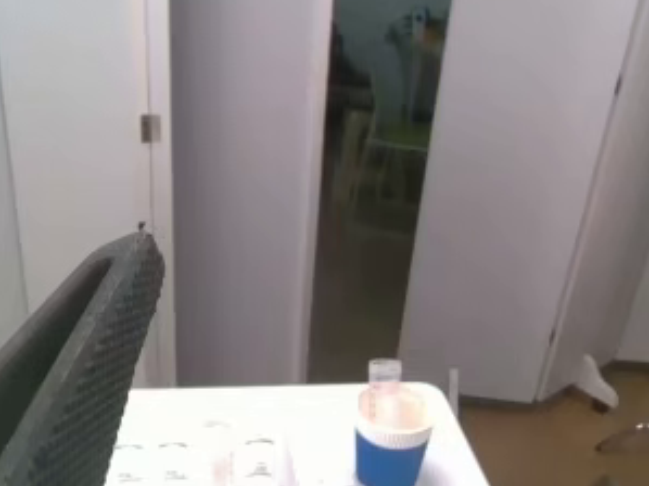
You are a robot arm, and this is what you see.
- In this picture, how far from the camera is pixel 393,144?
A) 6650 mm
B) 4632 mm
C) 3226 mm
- C)
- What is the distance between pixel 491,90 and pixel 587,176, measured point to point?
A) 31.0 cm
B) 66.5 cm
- A)
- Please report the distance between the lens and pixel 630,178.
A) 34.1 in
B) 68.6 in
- B)
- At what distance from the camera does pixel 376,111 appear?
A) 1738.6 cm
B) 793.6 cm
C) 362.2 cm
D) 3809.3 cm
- C)
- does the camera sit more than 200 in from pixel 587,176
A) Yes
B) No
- B)
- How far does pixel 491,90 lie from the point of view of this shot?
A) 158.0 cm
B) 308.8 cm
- A)
